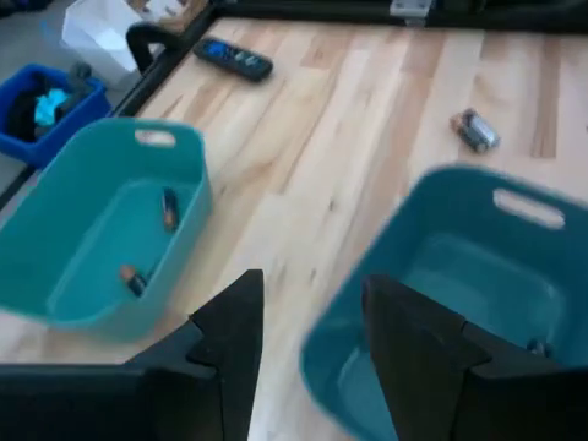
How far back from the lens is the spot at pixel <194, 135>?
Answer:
37 centimeters
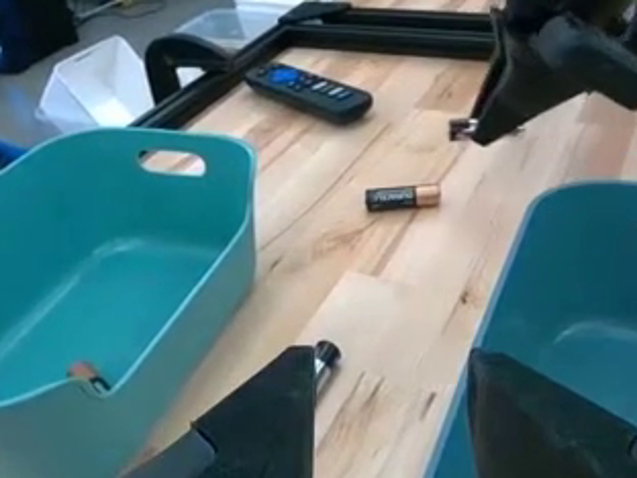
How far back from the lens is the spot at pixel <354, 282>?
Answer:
39 centimeters
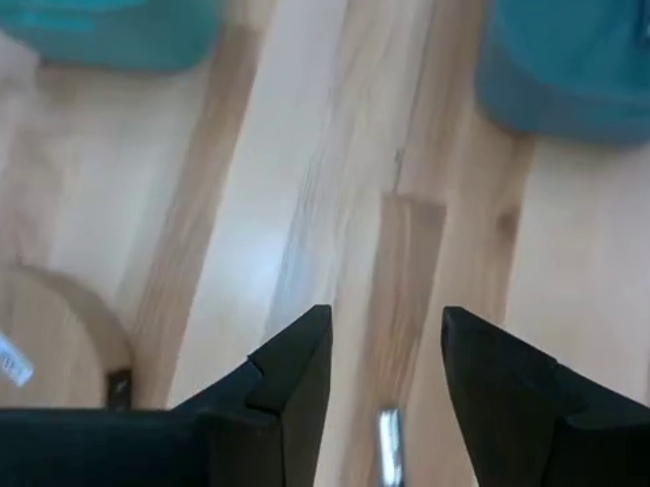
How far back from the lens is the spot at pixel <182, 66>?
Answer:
27 centimeters
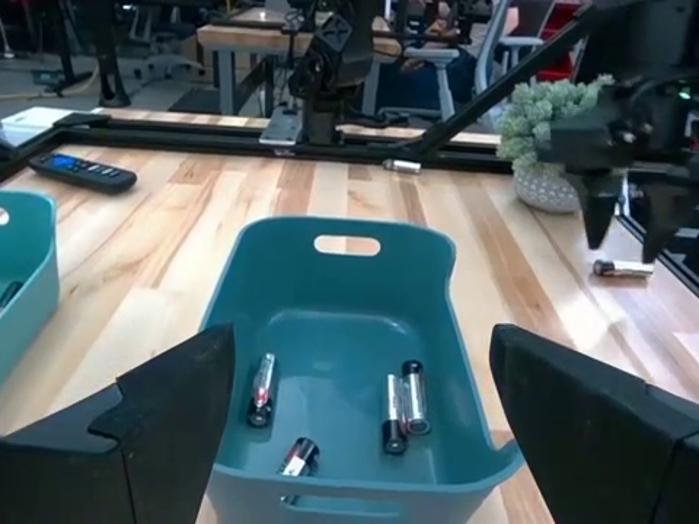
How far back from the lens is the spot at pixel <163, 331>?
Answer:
34 centimeters
